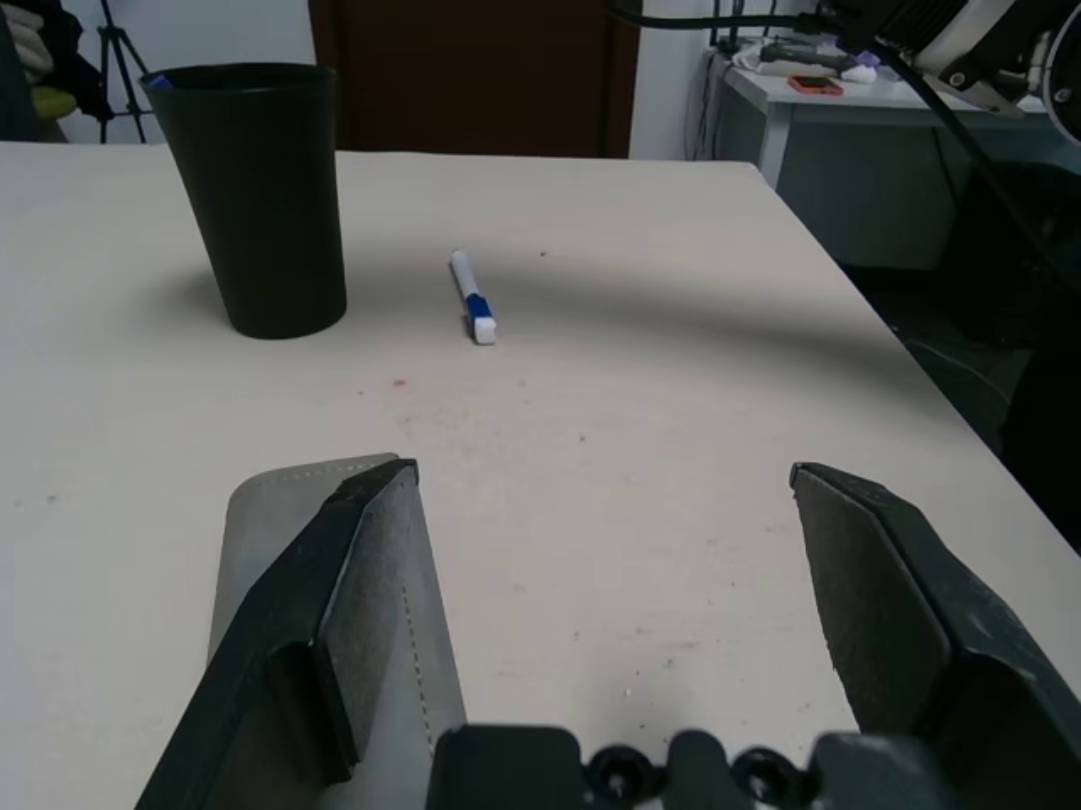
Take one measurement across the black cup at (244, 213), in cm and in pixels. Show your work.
Actual size ≈ 13.3 cm
Edge pixels: (237, 64), (250, 337)
Size in pixels = √((250 - 237)² + (337 - 64)²) = 273 px
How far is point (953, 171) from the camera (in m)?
1.902
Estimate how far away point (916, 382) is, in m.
0.302
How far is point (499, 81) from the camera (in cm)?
182.9
